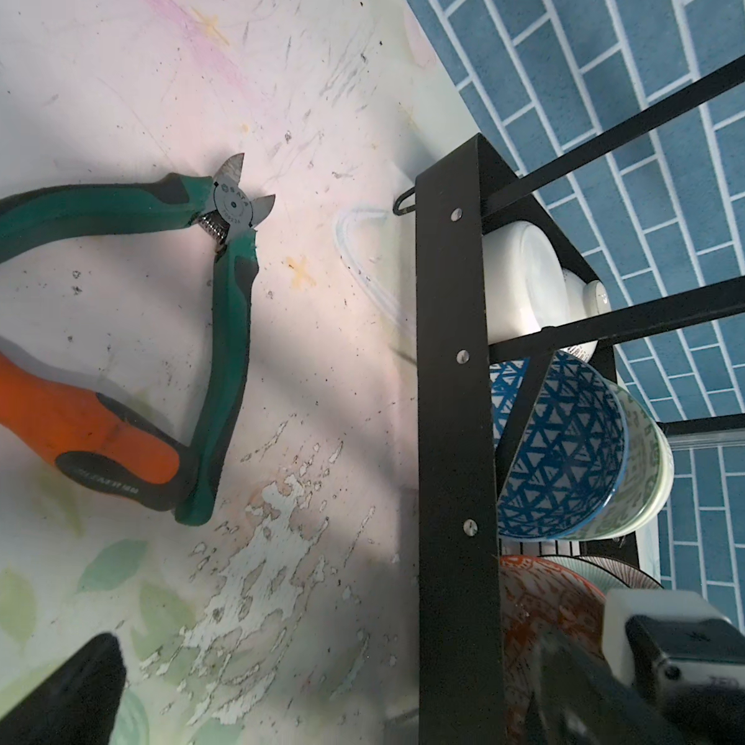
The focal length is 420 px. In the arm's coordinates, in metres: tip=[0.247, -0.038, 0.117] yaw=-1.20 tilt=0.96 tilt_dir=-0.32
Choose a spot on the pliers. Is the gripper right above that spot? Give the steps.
Pliers: at (33, 219)
Going straight down, the gripper lands at: (140, 585)
Error right in the picture ≈ -0.055 m
Error up in the picture ≈ 0.124 m
Picture right, in the arm's axes = (cos(yaw), sin(yaw)) = (cos(-1.20), sin(-1.20)) = (0.362, -0.932)
Picture up, in the arm's axes = (-sin(yaw), cos(yaw)) = (0.932, 0.362)
Move = error right · picture right + error up · picture up = -0.055 · (0.362, -0.932) + 0.124 · (0.932, 0.362) = (0.096, 0.096) m
Goal = tip + move = (0.247, -0.038) + (0.096, 0.096) = (0.343, 0.058) m
Distance to move = √(0.096² + 0.096²) = 0.136 m
Lined up (within 0.02 m)? 0.136 ≥ 0.02, so no
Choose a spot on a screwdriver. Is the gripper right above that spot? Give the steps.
Screwdriver: at (20, 400)
Going straight down, the gripper lands at: (140, 585)
Error right in the picture ≈ -0.052 m
Error up in the picture ≈ 0.062 m
Picture right, in the arm's axes = (cos(yaw), sin(yaw)) = (cos(-1.20), sin(-1.20)) = (0.362, -0.932)
Picture up, in the arm's axes = (-sin(yaw), cos(yaw)) = (0.932, 0.362)
Move = error right · picture right + error up · picture up = -0.052 · (0.362, -0.932) + 0.062 · (0.932, 0.362) = (0.039, 0.071) m
Goal = tip + move = (0.247, -0.038) + (0.039, 0.071) = (0.286, 0.033) m
Distance to move = √(0.039² + 0.071²) = 0.081 m
Lined up (within 0.02 m)? 0.081 ≥ 0.02, so no
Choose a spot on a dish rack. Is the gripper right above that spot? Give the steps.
Dish rack: at (452, 419)
Going straight down, the gripper lands at: (140, 585)
Error right in the picture ≈ 0.158 m
Error up in the picture ≈ 0.076 m
Picture right, in the arm's axes = (cos(yaw), sin(yaw)) = (cos(-1.20), sin(-1.20)) = (0.362, -0.932)
Picture up, in the arm's axes = (-sin(yaw), cos(yaw)) = (0.932, 0.362)
Move = error right · picture right + error up · picture up = 0.158 · (0.362, -0.932) + 0.076 · (0.932, 0.362) = (0.128, -0.120) m
Goal = tip + move = (0.247, -0.038) + (0.128, -0.120) = (0.375, -0.158) m
Distance to move = √(0.128² + (-0.120)²) = 0.175 m
Lined up (within 0.02 m)? 0.175 ≥ 0.02, so no
